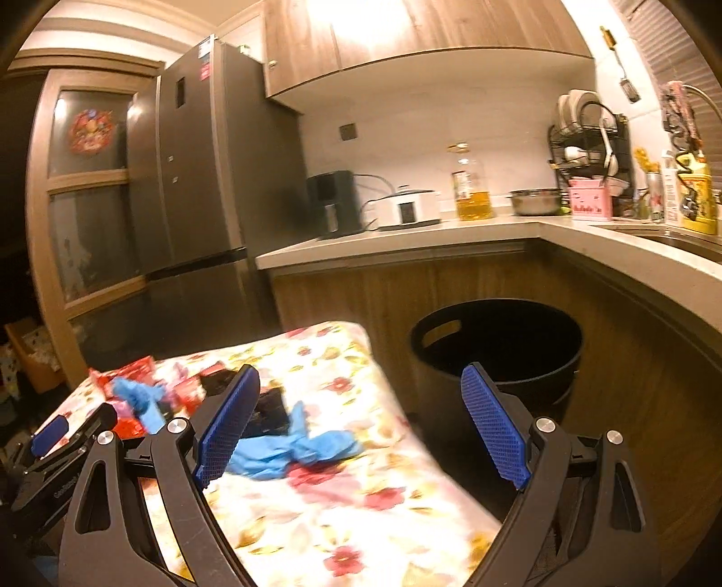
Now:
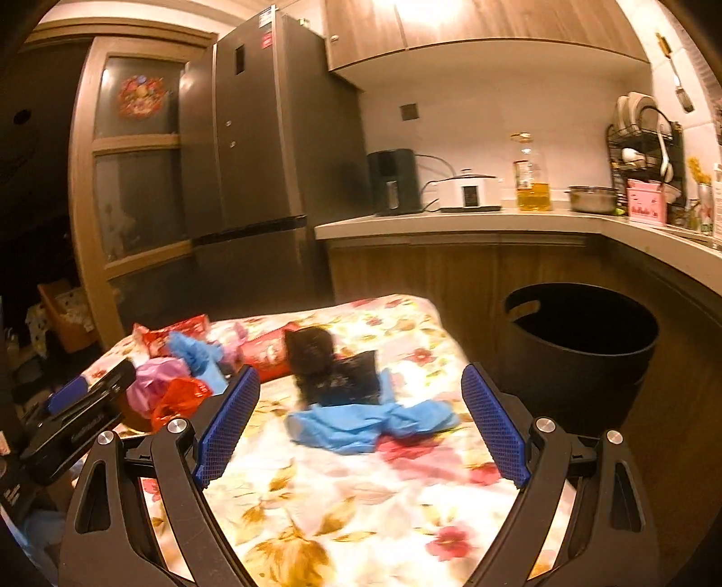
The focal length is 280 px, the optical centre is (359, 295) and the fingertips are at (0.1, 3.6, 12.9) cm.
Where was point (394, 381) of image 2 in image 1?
[309, 411]
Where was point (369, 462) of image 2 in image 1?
[279, 487]
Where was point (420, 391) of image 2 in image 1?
[331, 421]
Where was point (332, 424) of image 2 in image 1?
[245, 454]
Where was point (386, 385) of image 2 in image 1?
[297, 416]
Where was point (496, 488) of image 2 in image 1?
[390, 513]
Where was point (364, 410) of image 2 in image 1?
[274, 441]
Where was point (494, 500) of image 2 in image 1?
[389, 523]
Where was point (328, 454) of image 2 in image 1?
[246, 480]
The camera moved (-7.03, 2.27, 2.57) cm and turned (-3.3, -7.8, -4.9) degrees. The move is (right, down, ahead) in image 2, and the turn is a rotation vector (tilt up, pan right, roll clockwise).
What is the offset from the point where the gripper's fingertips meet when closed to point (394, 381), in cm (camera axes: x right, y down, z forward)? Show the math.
Match in image 1: (309, 411)
Lens distortion: too large to triangulate
Depth by eye: about 32.7 cm
Right of the camera: about 4.3 cm
Down from the camera: about 10.4 cm
From the fingertips = (right, down, depth) - fingertips = (4.3, 10.4, 32.7) - (0.1, 3.6, 12.9) = (4.2, 6.8, 19.8) cm
Between the fingers? no
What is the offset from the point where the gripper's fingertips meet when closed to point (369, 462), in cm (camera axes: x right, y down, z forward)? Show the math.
Match in image 1: (279, 487)
Lens distortion: too large to triangulate
Depth by eye: about 20.7 cm
Right of the camera: about 0.9 cm
Down from the camera: about 14.2 cm
From the fingertips = (right, down, depth) - fingertips = (0.9, 14.2, 20.7) - (0.1, 3.6, 12.9) = (0.8, 10.6, 7.8) cm
Between the fingers? no
